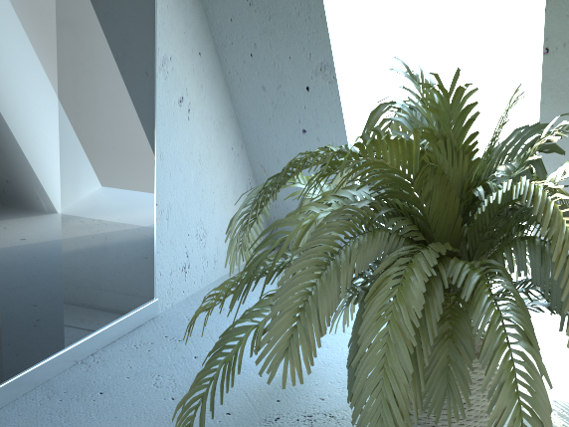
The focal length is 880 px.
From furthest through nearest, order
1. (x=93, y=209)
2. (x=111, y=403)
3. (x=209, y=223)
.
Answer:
(x=209, y=223) > (x=93, y=209) > (x=111, y=403)

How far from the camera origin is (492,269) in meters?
1.70

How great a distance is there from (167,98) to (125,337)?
745mm

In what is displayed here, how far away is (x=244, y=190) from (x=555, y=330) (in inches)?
50.1

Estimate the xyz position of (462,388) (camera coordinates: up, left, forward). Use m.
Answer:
(-0.34, -0.35, 1.69)

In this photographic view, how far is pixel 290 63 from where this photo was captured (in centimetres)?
296

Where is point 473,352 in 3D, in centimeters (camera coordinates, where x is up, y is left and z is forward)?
(-27, -37, 171)

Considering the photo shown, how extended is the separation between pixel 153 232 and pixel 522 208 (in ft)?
4.48

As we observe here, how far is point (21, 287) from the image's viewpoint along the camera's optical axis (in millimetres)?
2199

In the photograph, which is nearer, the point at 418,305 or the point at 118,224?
the point at 418,305

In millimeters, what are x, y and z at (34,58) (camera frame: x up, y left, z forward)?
(365, 590, 2149)

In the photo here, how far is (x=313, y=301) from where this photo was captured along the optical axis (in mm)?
1651

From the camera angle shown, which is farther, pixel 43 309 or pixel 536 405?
pixel 43 309

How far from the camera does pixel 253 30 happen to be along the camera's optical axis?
2916 mm

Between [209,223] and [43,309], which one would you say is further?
[209,223]

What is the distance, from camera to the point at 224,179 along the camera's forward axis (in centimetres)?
323

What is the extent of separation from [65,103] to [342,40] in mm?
1045

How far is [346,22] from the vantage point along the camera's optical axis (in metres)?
2.97

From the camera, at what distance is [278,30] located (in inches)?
113

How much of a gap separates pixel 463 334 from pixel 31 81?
118 cm

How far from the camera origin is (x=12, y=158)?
83.2 inches

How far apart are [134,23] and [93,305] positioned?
80cm

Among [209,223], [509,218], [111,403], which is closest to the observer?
[509,218]
